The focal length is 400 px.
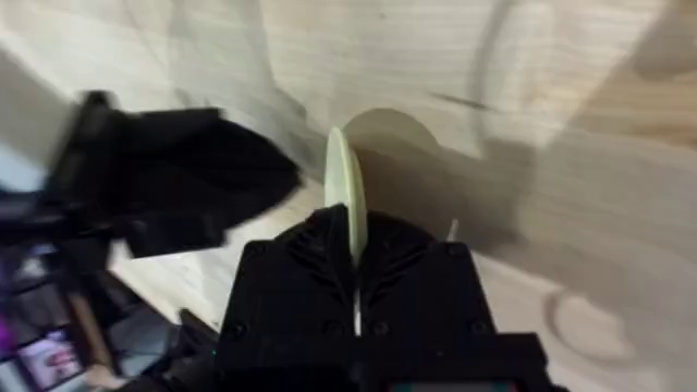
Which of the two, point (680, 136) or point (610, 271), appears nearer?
point (680, 136)

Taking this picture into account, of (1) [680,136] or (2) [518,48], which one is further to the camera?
(2) [518,48]

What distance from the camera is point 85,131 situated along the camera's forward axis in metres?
0.212

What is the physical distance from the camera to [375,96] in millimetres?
222

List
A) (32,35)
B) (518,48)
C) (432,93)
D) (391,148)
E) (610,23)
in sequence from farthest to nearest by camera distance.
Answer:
1. (32,35)
2. (391,148)
3. (432,93)
4. (518,48)
5. (610,23)

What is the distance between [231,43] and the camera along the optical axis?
0.280 meters

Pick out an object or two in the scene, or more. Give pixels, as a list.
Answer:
- plate [343,187]

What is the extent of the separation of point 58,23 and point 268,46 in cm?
35.6

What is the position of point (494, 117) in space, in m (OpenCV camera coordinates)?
(0.066, -0.034, 0.186)

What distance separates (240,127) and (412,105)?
11.2 cm

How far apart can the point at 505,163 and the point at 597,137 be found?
1.58 inches

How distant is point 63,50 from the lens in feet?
1.549

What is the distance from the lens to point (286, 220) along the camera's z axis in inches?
12.82

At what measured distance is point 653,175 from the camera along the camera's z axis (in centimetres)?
15.7

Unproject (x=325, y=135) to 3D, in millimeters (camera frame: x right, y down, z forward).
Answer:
(-18, -36, 259)

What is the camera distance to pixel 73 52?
1.506ft

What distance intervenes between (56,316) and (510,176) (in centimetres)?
193.4

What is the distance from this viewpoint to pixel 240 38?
0.893ft
